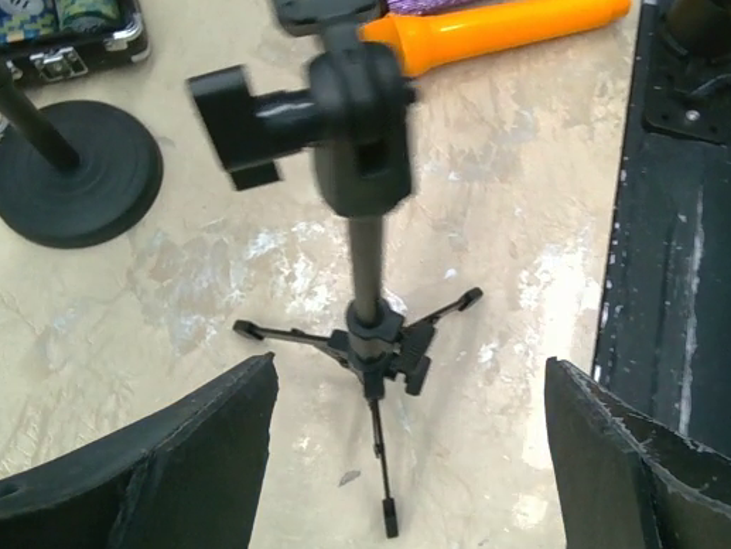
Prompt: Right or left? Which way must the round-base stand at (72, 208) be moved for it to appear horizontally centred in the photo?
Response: right

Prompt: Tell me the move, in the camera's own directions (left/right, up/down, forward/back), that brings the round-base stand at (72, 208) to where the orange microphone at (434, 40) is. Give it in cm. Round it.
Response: right by 24, up by 13, forward by 5

